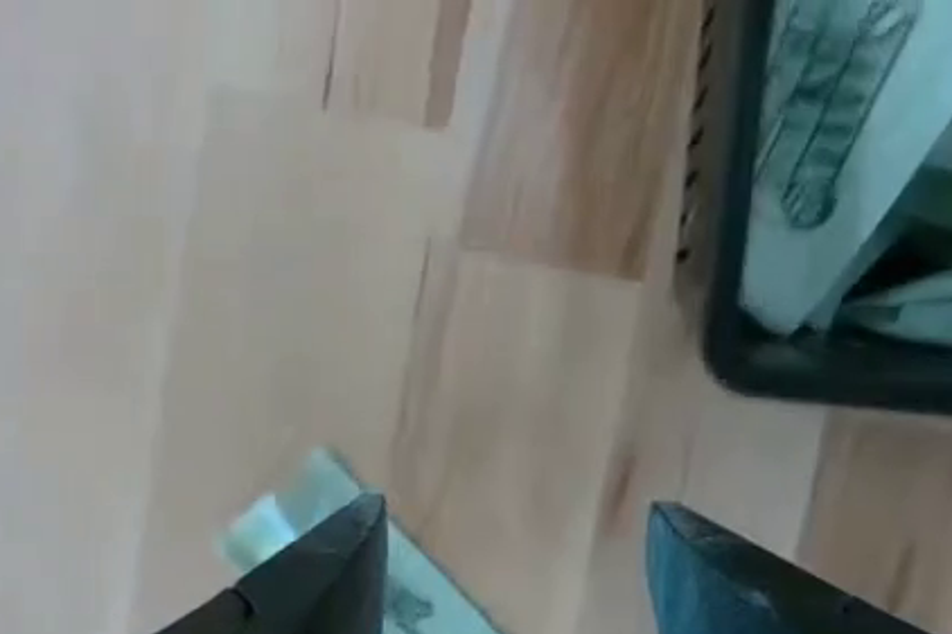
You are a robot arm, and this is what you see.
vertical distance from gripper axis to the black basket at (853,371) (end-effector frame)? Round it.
Up 3 cm
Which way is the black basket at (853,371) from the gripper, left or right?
Right
